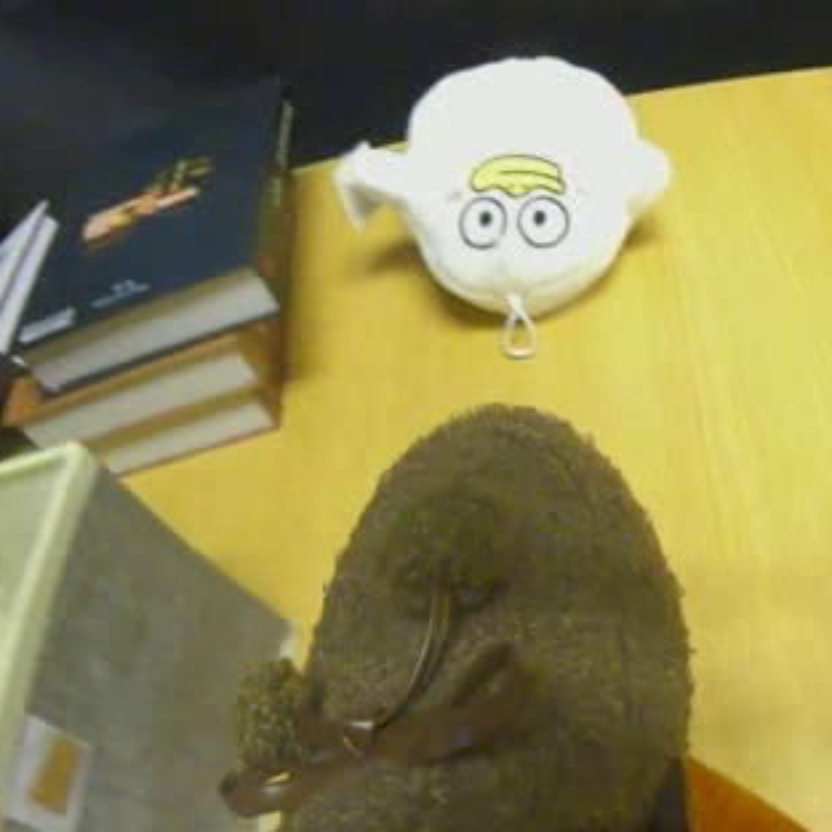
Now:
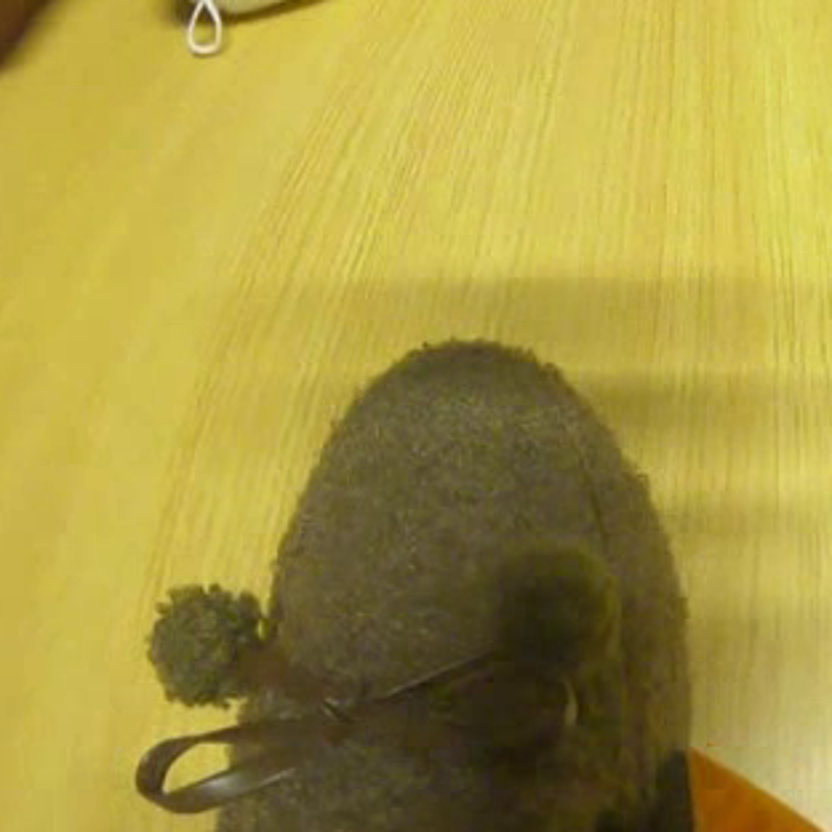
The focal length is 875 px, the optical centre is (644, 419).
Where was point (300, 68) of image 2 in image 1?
[614, 355]
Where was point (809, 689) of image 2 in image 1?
out of view
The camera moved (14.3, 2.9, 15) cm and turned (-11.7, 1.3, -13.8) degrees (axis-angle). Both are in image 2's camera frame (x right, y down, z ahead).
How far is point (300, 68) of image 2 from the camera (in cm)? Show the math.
In image 1: (614, 355)
Lens distortion: too large to triangulate
Estimated depth: about 33.0 cm
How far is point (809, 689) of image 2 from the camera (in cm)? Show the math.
In image 1: out of view, so can't triangulate
Estimated depth: about 20.2 cm
